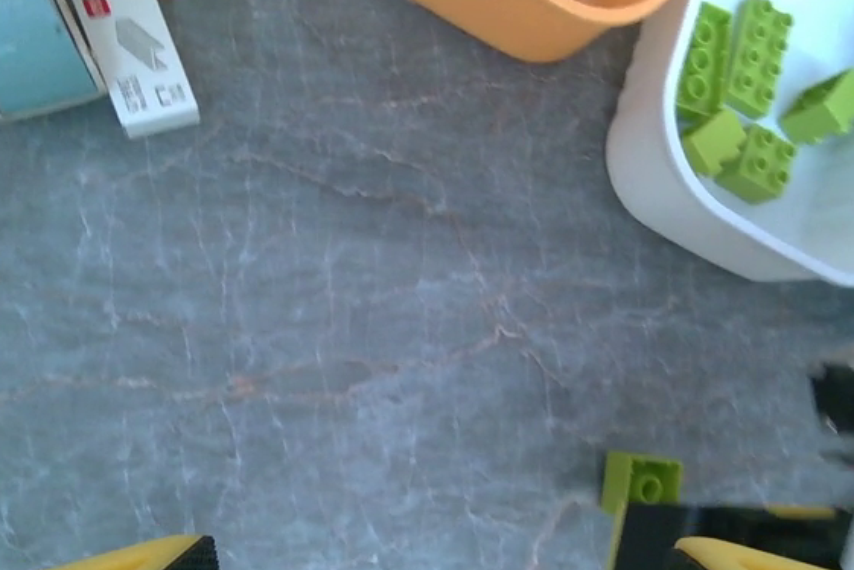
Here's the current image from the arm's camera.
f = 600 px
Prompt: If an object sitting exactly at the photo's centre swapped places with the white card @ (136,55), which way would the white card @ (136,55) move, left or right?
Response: right

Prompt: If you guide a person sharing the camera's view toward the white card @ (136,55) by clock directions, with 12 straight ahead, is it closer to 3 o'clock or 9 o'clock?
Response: 9 o'clock

